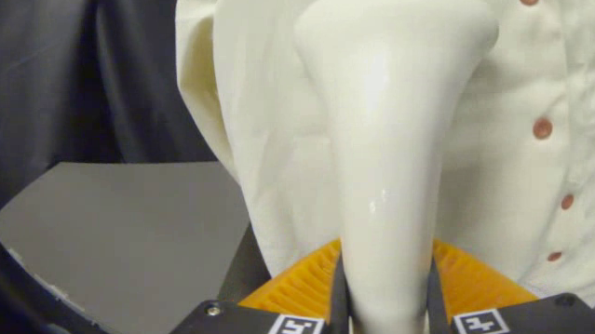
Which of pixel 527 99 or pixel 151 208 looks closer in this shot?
pixel 527 99

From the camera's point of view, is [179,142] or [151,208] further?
[179,142]

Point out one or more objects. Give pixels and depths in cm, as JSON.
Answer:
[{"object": "cream garment steamer", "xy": [392, 82], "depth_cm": 9.0}, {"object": "cream shirt", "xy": [588, 45], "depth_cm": 11.7}]

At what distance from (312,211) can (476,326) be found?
15.8cm

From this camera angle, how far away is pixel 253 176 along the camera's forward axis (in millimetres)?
219

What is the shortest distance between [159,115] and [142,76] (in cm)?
10.9

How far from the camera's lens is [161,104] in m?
0.642

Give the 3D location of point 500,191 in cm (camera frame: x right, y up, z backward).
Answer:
(13.0, -2.4, -16.9)

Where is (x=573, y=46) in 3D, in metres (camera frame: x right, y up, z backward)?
(0.174, 0.084, -0.121)

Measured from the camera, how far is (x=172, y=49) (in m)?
0.575

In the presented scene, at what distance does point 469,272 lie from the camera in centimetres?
9.5

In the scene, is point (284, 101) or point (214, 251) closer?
point (284, 101)

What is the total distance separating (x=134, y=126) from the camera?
2.087ft

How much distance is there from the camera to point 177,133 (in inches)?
26.60

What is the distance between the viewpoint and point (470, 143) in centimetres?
16.5

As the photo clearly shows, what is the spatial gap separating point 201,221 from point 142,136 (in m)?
0.489

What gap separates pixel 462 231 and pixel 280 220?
127 millimetres

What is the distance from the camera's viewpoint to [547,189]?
160mm
